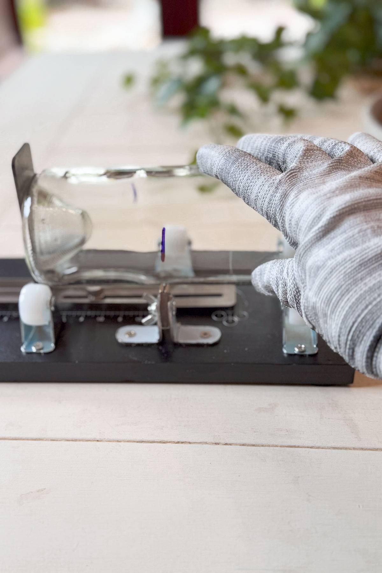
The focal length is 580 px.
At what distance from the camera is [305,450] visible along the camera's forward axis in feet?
1.18

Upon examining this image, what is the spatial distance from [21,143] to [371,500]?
719mm

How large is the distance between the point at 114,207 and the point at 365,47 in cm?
89

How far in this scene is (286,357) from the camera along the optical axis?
41 centimetres

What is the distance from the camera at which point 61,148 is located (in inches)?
33.4

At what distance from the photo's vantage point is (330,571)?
294 mm

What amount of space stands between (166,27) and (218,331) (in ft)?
4.31

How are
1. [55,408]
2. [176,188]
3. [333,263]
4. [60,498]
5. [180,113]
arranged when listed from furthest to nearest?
1. [180,113]
2. [176,188]
3. [55,408]
4. [60,498]
5. [333,263]

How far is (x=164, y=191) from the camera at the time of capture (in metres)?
0.47

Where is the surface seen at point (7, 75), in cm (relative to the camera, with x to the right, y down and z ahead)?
(-38, -43, 118)

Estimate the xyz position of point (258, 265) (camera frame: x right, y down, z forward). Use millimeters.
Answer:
(53, -16, 448)

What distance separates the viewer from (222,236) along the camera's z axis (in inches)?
21.0

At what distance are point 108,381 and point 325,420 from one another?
15cm

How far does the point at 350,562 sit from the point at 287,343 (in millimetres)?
152

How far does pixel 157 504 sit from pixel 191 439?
0.17ft

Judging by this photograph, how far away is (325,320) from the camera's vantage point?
0.90 ft

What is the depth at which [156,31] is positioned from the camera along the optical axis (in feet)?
5.16

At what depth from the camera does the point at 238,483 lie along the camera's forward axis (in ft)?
1.11

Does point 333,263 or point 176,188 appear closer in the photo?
point 333,263

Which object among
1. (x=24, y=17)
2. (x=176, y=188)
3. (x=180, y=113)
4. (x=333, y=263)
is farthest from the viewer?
(x=24, y=17)

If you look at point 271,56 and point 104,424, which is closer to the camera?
point 104,424

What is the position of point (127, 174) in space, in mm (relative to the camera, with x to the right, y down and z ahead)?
(-49, -87, 446)

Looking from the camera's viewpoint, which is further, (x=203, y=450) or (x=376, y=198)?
(x=203, y=450)
